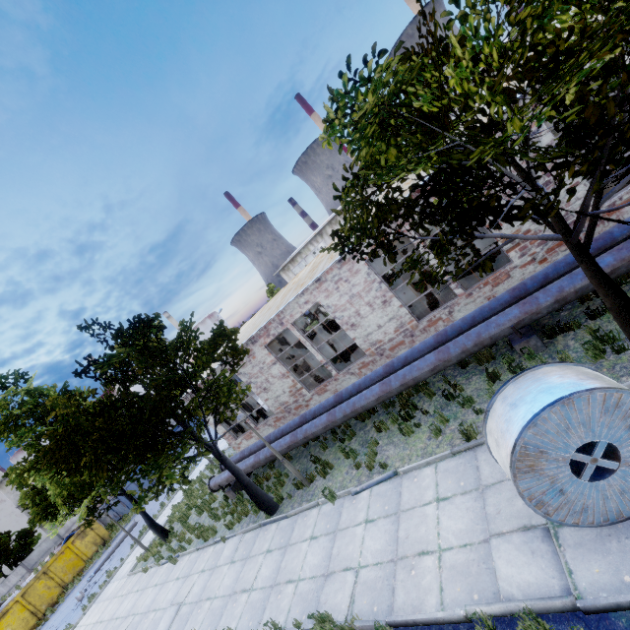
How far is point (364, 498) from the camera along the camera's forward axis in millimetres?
8344

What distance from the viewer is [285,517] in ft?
33.6

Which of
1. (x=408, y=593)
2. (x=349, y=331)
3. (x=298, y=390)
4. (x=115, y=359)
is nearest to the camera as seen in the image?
(x=408, y=593)

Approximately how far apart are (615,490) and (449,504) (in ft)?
9.74

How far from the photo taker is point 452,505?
20.8 ft

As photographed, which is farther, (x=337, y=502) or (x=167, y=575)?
(x=167, y=575)

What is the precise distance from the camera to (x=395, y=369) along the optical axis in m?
10.5

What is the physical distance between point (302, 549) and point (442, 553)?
14.3 ft

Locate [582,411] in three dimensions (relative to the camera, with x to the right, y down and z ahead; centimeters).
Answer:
(336, 122, 396)

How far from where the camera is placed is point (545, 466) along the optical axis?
4.19 m

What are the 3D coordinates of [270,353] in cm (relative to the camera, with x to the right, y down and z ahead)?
(-211, 183, 1482)

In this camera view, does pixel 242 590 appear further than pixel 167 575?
No

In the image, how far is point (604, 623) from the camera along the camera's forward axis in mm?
3709

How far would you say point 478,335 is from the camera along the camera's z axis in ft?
26.9

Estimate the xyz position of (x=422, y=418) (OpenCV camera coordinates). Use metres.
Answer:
(3.15, 3.04, 9.22)

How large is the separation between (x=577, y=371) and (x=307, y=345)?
10.4 m

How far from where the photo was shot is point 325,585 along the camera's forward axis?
7.04 metres

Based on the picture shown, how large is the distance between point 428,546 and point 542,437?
351cm

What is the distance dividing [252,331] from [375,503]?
9668mm

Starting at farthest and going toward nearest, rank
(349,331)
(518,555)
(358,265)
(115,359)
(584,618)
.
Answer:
(349,331), (358,265), (115,359), (518,555), (584,618)

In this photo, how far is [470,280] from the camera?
12602mm

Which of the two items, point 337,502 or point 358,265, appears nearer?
point 337,502

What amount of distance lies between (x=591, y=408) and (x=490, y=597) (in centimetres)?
325
